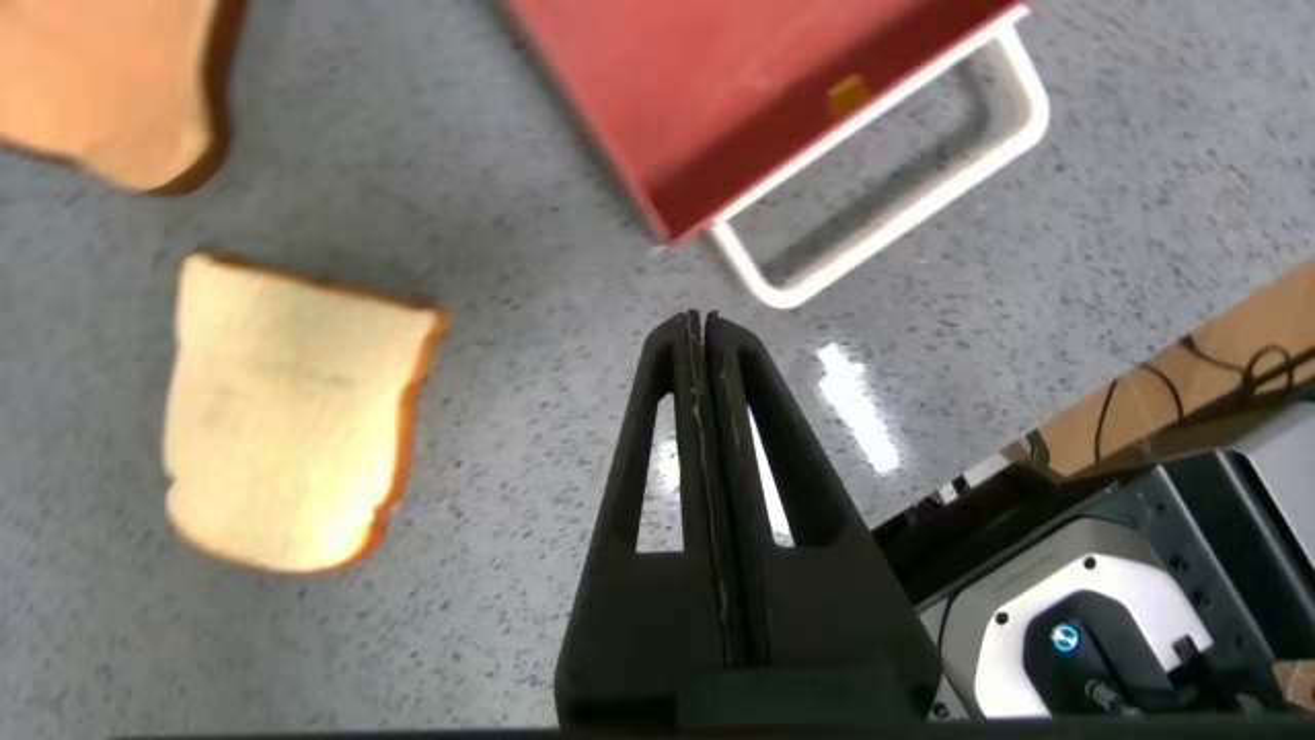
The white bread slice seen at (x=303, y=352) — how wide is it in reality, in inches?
Approx. 4 inches.
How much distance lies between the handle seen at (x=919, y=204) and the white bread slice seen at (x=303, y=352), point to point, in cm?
Approx. 27 centimeters.
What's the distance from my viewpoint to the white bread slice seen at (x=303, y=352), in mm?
Approx. 284 millimeters.
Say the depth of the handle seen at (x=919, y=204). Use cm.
Approx. 28 centimeters.
